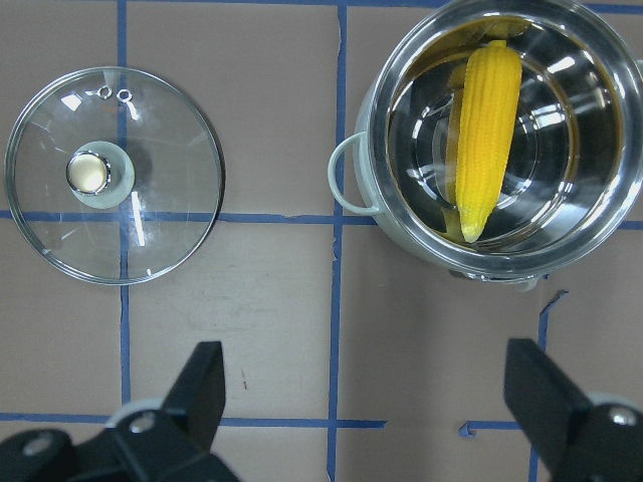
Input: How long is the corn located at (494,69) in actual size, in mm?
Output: 185 mm
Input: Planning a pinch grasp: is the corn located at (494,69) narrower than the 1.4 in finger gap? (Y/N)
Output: N
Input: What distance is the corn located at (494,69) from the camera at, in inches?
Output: 16.7 in
